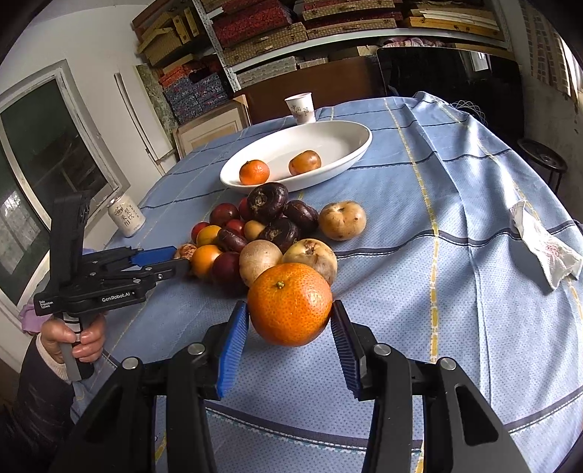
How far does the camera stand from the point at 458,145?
0.278 meters

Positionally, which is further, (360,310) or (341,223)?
(341,223)

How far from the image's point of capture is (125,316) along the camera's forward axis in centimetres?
22.9

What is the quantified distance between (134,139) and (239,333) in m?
1.724

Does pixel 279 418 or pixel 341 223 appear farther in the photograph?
pixel 341 223

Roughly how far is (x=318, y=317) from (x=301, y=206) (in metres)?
0.136

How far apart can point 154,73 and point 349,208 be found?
2002mm

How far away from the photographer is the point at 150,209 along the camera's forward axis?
48.7 centimetres

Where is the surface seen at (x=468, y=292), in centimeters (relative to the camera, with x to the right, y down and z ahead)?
(13.1, 4.0, 12.9)

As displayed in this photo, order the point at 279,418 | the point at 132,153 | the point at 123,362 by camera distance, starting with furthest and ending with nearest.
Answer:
the point at 132,153, the point at 279,418, the point at 123,362

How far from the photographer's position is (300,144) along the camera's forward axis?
43.1cm

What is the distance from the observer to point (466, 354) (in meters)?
0.101

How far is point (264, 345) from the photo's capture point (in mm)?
150

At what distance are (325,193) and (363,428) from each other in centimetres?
25.6

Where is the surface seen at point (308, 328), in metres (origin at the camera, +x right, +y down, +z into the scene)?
(0.008, 0.045, 0.106)

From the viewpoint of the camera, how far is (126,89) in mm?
1054

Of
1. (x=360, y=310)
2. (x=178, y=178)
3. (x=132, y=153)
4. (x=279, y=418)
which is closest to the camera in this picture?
(x=279, y=418)

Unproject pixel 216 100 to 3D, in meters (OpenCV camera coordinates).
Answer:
(-0.542, -0.997, 1.389)

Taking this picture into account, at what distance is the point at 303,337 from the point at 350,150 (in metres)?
0.324

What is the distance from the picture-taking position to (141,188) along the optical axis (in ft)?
4.335

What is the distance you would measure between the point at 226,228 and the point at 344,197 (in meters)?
0.141

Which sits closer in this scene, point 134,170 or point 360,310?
point 360,310

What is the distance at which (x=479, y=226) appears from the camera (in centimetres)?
16.8
